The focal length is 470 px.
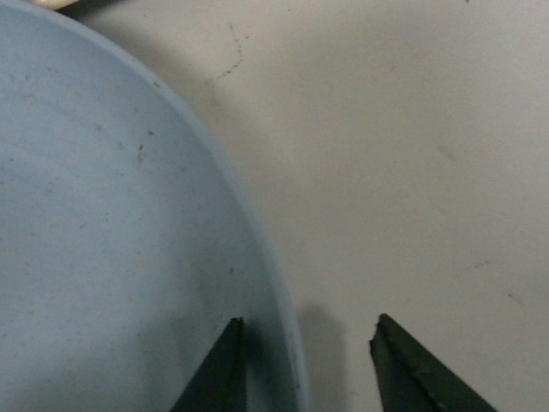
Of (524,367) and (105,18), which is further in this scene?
(105,18)

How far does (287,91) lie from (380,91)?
0.085ft

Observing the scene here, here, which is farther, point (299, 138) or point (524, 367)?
point (299, 138)

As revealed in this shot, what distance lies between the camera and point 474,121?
128 mm

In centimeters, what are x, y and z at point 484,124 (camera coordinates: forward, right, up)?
(12.8, 5.6, 2.2)

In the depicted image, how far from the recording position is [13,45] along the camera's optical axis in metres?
0.116

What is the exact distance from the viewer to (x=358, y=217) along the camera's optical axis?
0.122 metres

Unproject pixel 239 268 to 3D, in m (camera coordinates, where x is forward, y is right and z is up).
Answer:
(0.106, -0.008, -0.014)

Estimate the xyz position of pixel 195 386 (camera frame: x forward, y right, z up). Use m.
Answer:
(0.076, -0.013, -0.030)

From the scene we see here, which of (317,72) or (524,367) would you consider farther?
(317,72)

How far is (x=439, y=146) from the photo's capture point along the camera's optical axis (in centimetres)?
12.7

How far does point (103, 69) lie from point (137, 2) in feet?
0.157

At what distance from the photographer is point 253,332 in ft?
0.335

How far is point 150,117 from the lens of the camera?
0.367 ft

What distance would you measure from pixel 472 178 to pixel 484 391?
52 mm

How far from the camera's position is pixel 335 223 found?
0.401ft

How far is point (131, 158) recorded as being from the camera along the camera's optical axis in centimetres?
11.7

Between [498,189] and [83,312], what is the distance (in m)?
0.109

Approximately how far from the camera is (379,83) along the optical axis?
13.3 cm

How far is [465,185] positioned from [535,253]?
0.076ft

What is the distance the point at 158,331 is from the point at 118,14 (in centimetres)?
9.9
